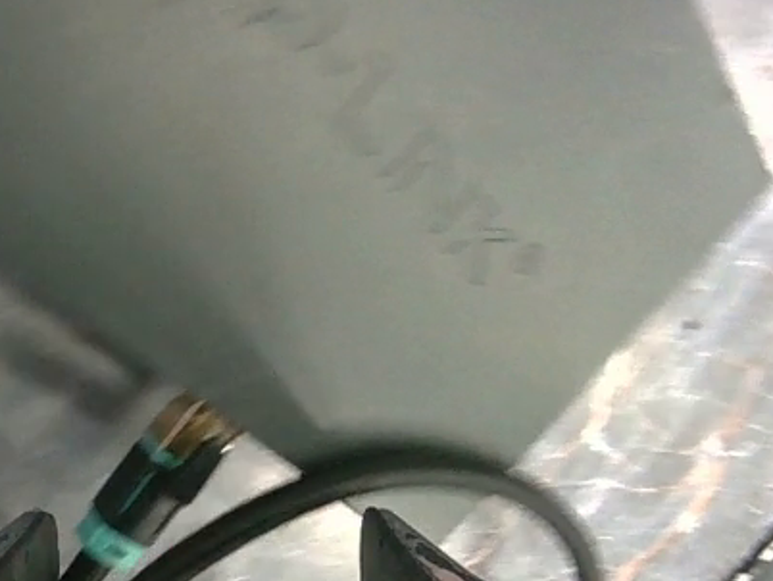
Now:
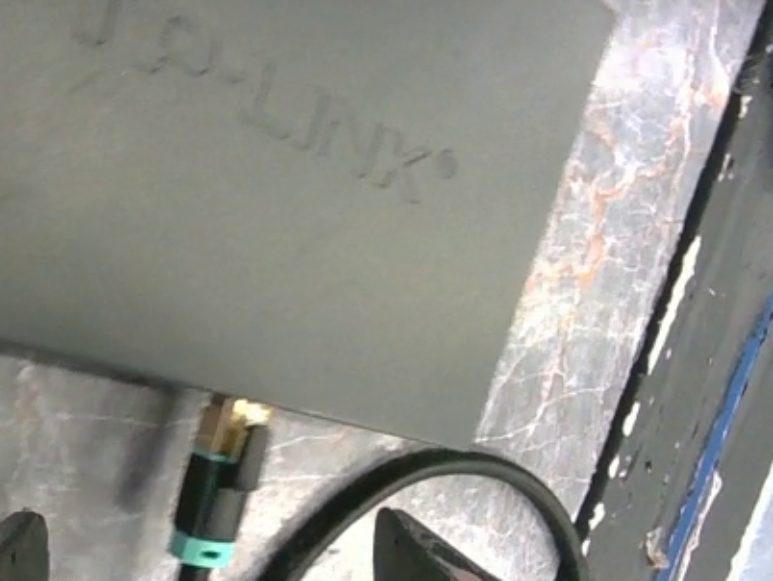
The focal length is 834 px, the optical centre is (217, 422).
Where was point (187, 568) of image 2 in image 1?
moved
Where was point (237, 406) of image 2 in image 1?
moved
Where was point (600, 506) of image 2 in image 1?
out of view
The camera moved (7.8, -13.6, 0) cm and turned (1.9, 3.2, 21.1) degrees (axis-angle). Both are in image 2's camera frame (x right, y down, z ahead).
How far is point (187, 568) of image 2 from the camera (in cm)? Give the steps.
In image 1: it moved, so can't triangulate
Estimated depth ≈ 16.3 cm
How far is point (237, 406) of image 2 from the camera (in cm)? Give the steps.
In image 1: it moved, so can't triangulate
Estimated depth ≈ 15.4 cm
